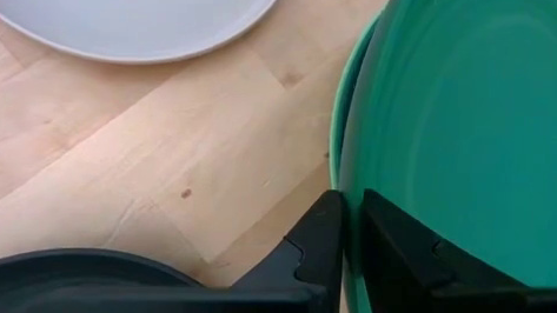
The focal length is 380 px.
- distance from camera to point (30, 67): 0.21 meters
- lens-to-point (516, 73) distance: 0.17 meters
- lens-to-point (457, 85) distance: 0.15 meters
